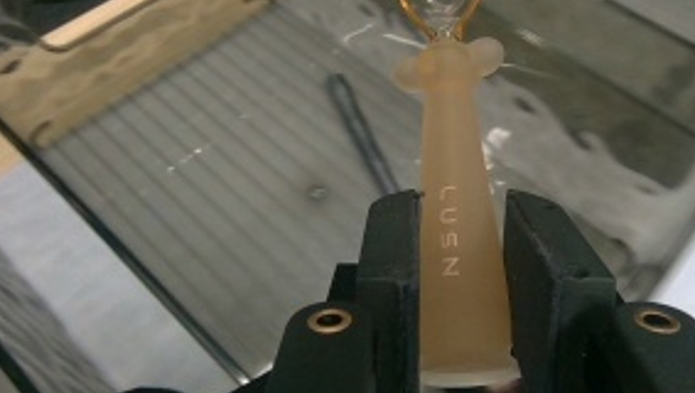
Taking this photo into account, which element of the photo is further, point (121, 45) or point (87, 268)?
point (121, 45)

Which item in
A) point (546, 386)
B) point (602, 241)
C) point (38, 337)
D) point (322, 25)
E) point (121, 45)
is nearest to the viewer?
point (546, 386)

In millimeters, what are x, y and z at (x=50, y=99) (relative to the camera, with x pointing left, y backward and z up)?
(138, -267, 46)

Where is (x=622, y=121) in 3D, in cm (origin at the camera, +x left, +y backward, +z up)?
(-12.3, -22.5, 3.4)

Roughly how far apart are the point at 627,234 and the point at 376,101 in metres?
0.137

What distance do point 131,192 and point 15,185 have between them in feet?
0.171

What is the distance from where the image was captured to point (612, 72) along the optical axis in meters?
0.217

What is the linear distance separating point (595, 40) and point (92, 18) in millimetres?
229

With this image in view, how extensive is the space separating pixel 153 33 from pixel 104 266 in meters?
0.125

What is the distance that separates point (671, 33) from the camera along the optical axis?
0.962 ft

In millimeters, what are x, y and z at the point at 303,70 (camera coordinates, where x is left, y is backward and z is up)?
(22, -288, 67)

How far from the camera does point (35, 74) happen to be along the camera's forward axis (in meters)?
0.258

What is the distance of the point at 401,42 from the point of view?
29.2cm

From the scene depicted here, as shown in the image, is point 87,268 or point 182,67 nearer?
point 87,268

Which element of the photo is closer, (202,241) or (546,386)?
(546,386)

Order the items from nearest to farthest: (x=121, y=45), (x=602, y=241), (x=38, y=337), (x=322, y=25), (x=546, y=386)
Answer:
1. (x=546, y=386)
2. (x=38, y=337)
3. (x=602, y=241)
4. (x=121, y=45)
5. (x=322, y=25)

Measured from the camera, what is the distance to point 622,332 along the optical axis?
6.4cm

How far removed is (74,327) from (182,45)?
0.503 feet

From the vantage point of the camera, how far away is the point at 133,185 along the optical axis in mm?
255

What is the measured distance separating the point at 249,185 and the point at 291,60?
3.18 inches

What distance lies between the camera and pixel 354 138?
26.2 centimetres

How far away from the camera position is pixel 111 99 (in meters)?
0.282

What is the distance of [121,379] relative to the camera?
0.684 feet
